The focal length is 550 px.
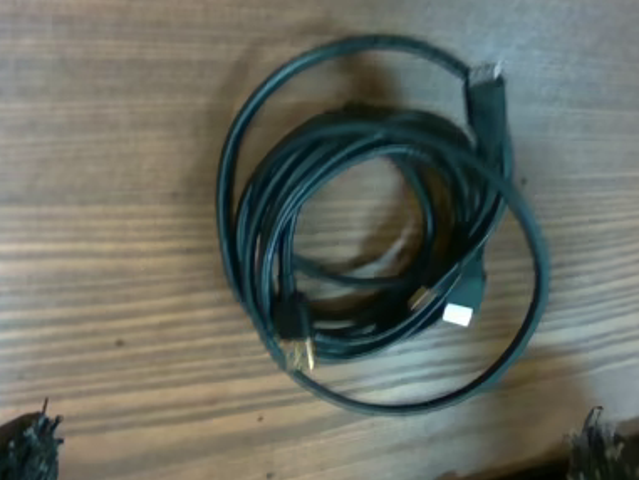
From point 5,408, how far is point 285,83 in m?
0.189

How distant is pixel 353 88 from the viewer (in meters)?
0.238

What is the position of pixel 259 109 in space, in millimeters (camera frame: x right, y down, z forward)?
(-25, -54, 227)

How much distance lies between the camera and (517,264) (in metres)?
0.315

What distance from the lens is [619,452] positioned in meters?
0.083

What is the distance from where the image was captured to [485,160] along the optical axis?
0.226 metres

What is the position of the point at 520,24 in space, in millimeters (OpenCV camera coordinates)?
(94, -100, 254)

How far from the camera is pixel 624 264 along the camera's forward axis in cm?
34.9

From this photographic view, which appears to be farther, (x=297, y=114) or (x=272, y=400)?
(x=272, y=400)

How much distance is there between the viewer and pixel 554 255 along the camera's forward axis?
0.323 m

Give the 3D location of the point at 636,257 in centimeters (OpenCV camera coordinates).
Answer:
(20.7, 1.1, 35.2)

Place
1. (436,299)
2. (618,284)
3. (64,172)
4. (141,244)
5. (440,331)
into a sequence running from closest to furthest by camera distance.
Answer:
1. (64,172)
2. (141,244)
3. (436,299)
4. (440,331)
5. (618,284)

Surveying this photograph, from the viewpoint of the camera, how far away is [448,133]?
0.228 meters

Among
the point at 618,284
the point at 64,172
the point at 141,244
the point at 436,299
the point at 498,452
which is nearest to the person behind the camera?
the point at 64,172

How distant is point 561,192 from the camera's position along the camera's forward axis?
305 millimetres

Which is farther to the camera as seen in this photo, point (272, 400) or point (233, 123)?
point (272, 400)

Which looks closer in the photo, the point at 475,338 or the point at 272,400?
the point at 272,400

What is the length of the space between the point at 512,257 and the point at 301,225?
0.439 ft

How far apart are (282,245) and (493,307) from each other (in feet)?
0.519

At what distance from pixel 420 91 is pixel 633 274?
0.214 m

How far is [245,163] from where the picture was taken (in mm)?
234

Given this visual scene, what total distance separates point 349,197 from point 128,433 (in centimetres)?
16.0

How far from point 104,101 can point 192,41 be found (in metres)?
0.040
